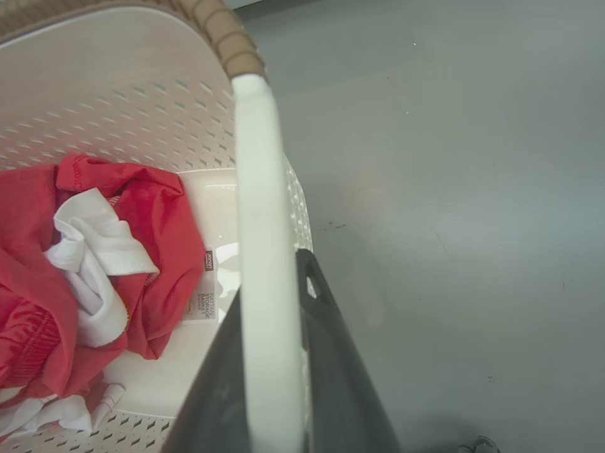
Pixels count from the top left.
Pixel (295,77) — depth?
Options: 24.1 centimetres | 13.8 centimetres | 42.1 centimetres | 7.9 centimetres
42.1 centimetres
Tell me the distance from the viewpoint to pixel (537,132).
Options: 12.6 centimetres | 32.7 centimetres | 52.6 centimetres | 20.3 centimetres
32.7 centimetres
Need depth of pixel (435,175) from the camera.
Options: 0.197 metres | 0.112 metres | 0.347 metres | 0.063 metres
0.347 metres
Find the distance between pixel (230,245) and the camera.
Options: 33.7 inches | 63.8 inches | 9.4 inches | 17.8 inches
9.4 inches
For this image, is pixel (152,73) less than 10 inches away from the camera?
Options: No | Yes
Yes
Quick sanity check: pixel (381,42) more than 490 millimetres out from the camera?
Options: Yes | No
No
